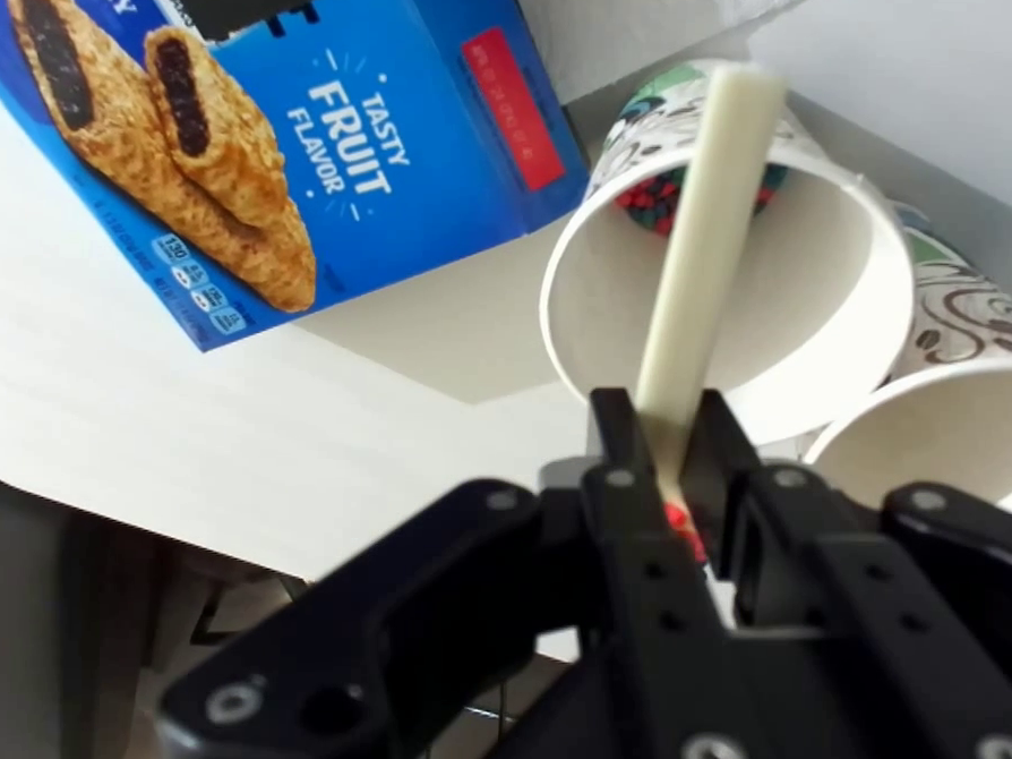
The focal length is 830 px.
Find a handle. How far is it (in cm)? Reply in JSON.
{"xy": [712, 232], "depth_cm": 13.6}
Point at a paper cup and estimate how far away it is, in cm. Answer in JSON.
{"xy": [835, 278], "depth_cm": 23.3}
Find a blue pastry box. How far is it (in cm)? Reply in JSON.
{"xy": [405, 129], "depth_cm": 26.0}
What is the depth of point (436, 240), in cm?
28.3
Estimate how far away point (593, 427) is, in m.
0.155
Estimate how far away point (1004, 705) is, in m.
0.074
